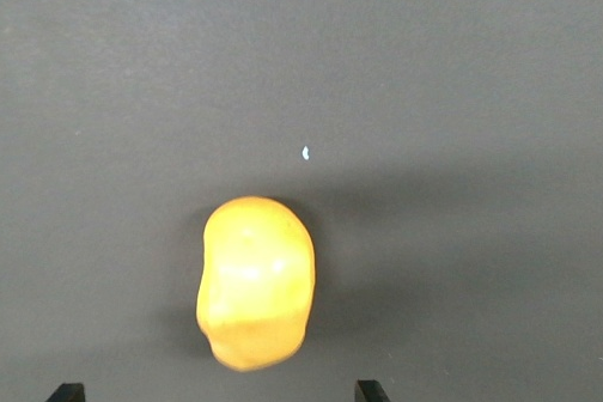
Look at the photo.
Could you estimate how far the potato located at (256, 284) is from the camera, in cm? 22.6 cm
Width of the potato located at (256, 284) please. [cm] 5.8 cm
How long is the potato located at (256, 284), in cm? 9.1 cm
